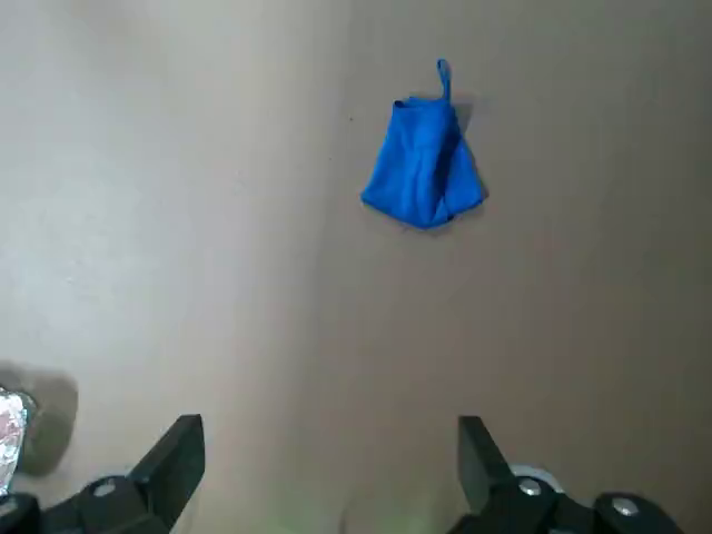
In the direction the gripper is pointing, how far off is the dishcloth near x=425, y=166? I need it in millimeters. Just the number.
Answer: 402
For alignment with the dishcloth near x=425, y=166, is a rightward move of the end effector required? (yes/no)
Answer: Yes
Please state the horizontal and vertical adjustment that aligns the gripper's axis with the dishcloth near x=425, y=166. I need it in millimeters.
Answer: right by 92; up by 138
